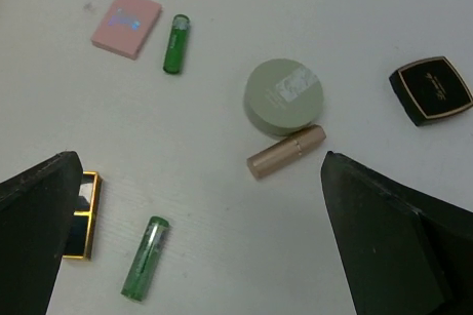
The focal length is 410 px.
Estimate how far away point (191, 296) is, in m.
0.338
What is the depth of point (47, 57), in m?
0.431
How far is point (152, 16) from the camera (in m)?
0.449
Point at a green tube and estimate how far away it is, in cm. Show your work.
Pixel: (142, 272)
Edges: (131, 299), (160, 218)
Apparent size = sqrt((160 - 131)^2 + (299 - 218)^2) = 86 px
Physical size ≈ 6.7 cm
Depth = focal length * physical size / apparent size = 410 * 6.7 / 86 = 31.9 cm
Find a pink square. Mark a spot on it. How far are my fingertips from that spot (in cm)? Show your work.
Where the fingertips would meet: at (198, 160), depth ≈ 14.9 cm
Pink square: at (127, 23), depth ≈ 44.4 cm
Forward = object depth - fingertip depth = 44.4 - 14.9 = 29.5 cm
Right of the fingertips ≈ -7.8 cm
Down from the fingertips ≈ -11.0 cm
Straight-line distance = sqrt(forward^2 + right^2 + down^2) = sqrt(29.5^2 + (-7.8)^2 + (-11.0)^2) = 32.4 cm
